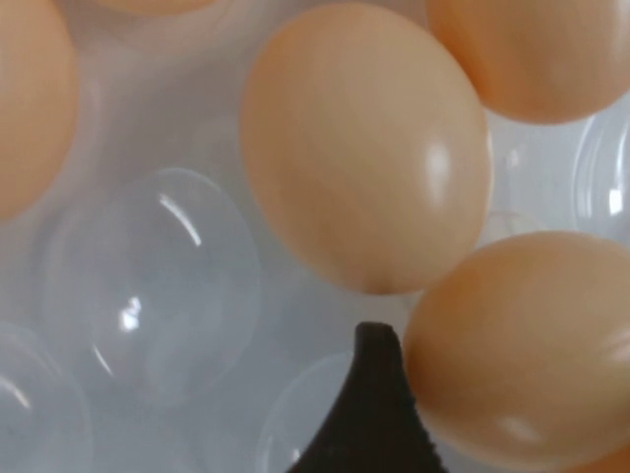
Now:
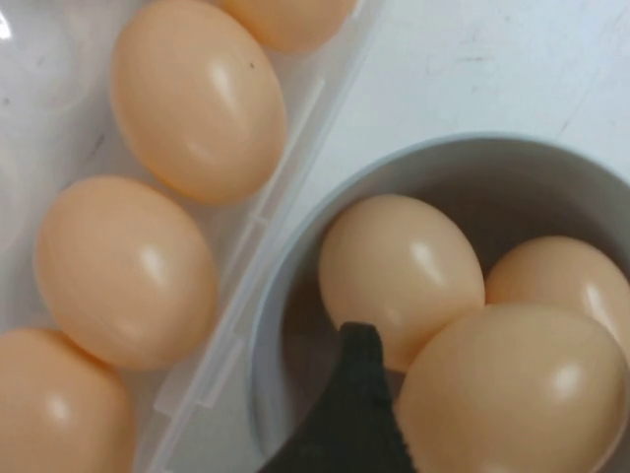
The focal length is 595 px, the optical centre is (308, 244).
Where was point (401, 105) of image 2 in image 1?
out of view
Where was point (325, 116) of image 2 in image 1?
out of view
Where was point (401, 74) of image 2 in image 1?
out of view
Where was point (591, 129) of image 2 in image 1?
out of view
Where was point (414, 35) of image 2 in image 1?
out of view
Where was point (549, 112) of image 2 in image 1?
out of view
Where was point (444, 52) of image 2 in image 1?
out of view
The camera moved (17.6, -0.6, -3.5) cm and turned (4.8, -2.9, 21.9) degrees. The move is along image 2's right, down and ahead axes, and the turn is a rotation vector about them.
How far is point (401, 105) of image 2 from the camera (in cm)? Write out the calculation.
Match in image 1: out of view, so can't triangulate
Depth by eye ≈ 19.1 cm
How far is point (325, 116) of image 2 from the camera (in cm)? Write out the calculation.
Match in image 1: out of view, so can't triangulate
Depth by eye ≈ 18.9 cm
